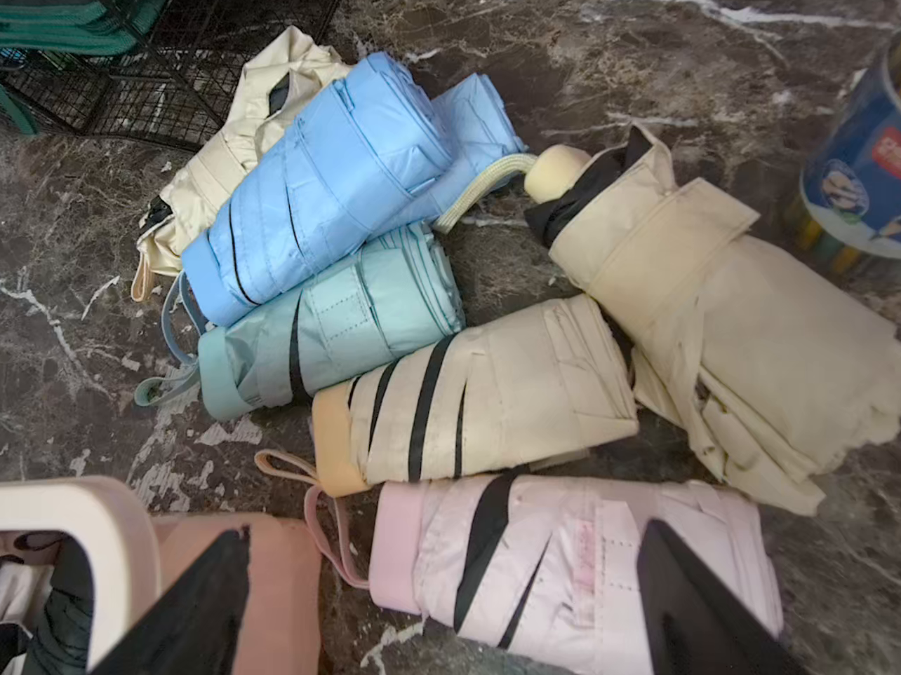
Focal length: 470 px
Q1. To spot the pink umbrella near (589, 566) near the beginning of an edge-to-edge sweep of the photo, should the sweep begin at the left or right edge?
A1. right

Q2. If the frame were rotated by one half-turn, where would the pink umbrella near (589, 566) sit relative to the teal umbrella near (333, 317), left or right?
A2. left

Q3. If the picture were rotated 90 degrees clockwise, would the teal umbrella near (333, 317) appear below or above the striped umbrella near (477, 391)?
A3. above

Q4. On a mirror-reversed display of this view, which side of the striped umbrella near (477, 391) would the blue umbrella near (333, 188) show up on, left or right?
A4. right

